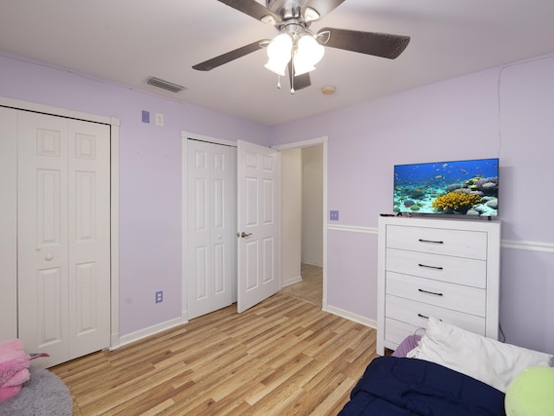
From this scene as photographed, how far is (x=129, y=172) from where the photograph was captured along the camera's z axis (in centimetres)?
255

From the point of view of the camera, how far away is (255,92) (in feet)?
8.74

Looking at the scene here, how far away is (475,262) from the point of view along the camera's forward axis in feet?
6.33

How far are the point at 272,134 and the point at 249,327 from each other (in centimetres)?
261

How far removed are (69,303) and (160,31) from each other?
2.26 m

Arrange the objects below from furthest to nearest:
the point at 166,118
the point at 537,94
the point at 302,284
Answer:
the point at 302,284 > the point at 166,118 > the point at 537,94

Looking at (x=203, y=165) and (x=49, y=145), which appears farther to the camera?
(x=203, y=165)

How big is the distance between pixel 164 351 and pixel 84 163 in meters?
1.81

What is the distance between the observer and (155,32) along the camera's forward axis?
5.68ft

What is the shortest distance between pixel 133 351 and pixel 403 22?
10.8ft

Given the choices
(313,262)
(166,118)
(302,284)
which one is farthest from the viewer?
(313,262)

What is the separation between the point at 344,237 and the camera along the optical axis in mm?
3153

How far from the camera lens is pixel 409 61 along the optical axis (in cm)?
210

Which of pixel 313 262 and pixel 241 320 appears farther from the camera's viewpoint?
pixel 313 262

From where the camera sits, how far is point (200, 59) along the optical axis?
2.07m

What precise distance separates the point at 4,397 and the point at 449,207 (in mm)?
3386

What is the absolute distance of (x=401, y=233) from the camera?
2255 mm

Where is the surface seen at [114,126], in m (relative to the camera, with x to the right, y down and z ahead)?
(-1.50, -0.75, 2.45)

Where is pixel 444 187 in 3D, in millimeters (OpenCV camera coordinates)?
(1442, -177, 2321)

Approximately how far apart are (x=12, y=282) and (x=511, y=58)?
415cm

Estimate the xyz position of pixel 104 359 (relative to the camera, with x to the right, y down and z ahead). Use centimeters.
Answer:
(-149, 131, 229)

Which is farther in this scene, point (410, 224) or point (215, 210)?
point (215, 210)

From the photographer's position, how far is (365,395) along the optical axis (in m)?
1.28
